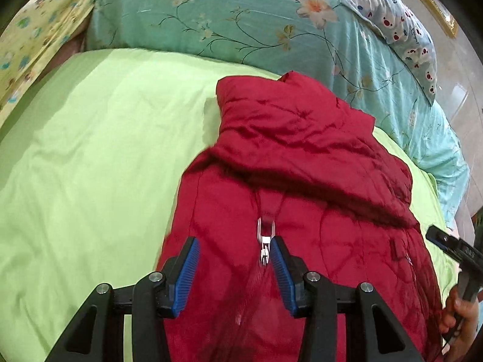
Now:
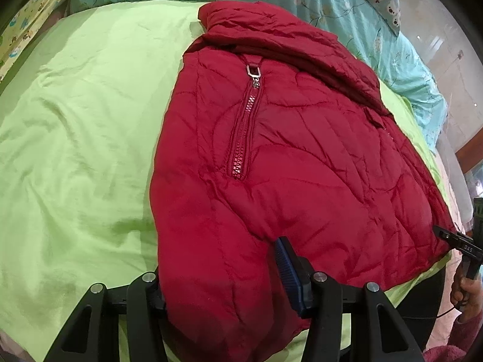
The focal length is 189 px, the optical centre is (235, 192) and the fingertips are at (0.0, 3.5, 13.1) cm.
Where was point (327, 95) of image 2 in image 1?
[352, 246]
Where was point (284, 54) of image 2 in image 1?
[312, 188]
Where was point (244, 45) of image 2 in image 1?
[262, 175]
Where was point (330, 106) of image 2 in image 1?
[351, 261]
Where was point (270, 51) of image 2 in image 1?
[295, 185]
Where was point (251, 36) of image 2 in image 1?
[273, 165]
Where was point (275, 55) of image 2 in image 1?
[301, 189]
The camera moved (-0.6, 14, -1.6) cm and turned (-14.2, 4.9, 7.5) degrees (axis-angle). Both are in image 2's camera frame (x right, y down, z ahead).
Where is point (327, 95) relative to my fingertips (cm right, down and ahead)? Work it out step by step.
Match in image 1: (352, 246)
Lens distortion: too large to triangulate
Depth by eye ≈ 22.5 cm
Right of the camera ≈ 13.5 cm
Down from the camera ≈ -14.3 cm
From the fingertips = (right, down, depth) - fingertips = (13.5, -14.3, 22.5) - (0.0, 3.5, 13.1) = (13.5, -17.8, 9.4) cm
Is that point where the fingertips would close? no
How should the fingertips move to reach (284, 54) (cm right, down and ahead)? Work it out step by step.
Match in image 1: (312, 188)
Lens distortion: too large to triangulate
Depth by eye ≈ 21.7 cm
Right of the camera ≈ 7.3 cm
Down from the camera ≈ -20.5 cm
From the fingertips = (right, down, depth) - fingertips = (7.3, -20.5, 21.7) - (0.0, 3.5, 13.1) = (7.3, -24.0, 8.6) cm
Is that point where the fingertips would close? no
